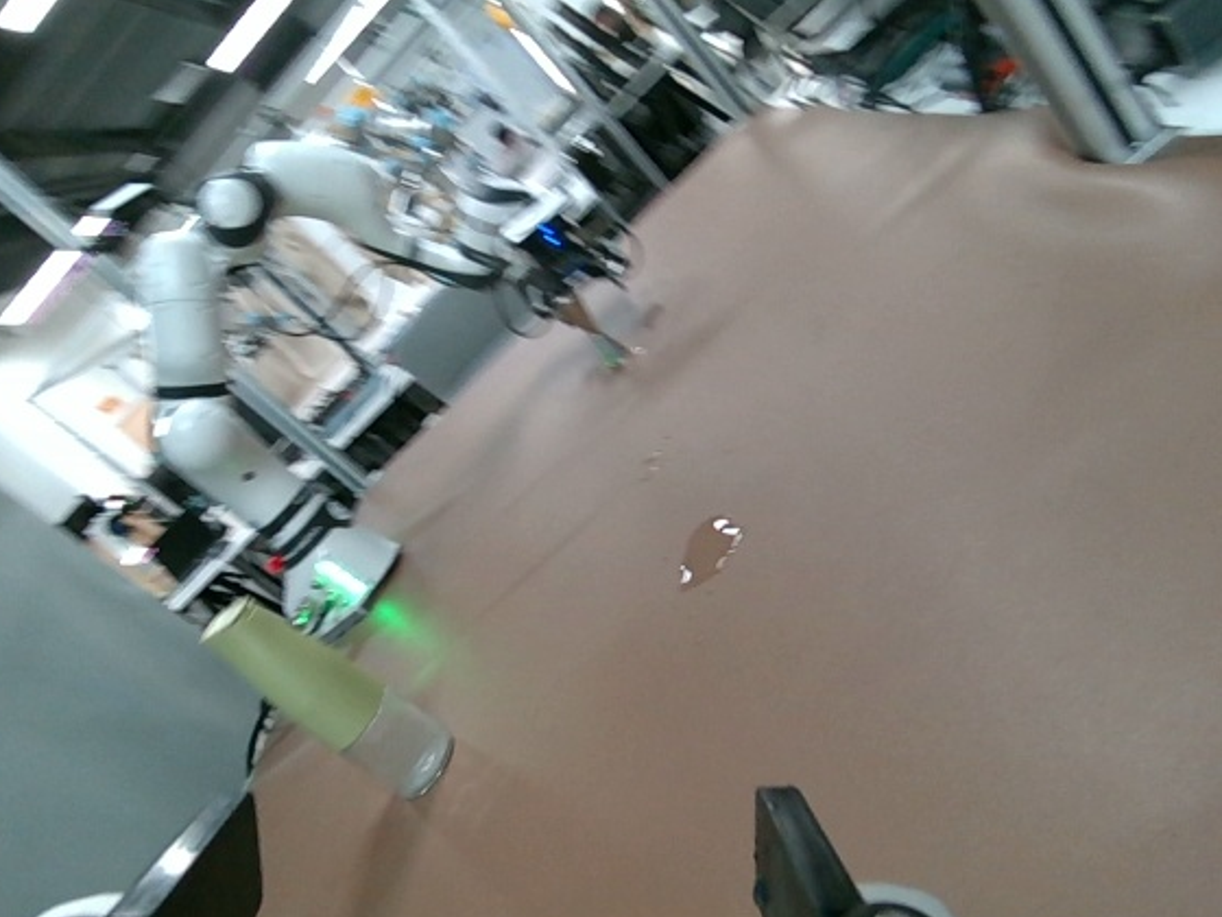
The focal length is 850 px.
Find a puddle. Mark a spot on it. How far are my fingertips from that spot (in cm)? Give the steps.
Where the fingertips would meet: pixel (510, 798), depth ≈ 16.4 cm
Puddle: pixel (719, 536), depth ≈ 70.1 cm
Ahead = object depth - fingertip depth = 70.1 - 16.4 = 53.7 cm
Right of the fingertips ≈ 13.7 cm
Down from the fingertips ≈ -2.2 cm
Distance = sqrt(ahead^2 + right^2 + down^2) = sqrt(53.7^2 + 13.7^2 + (-2.2)^2) = 55.5 cm
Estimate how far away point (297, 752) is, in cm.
108.6
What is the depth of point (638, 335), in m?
1.25
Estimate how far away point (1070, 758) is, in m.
0.36
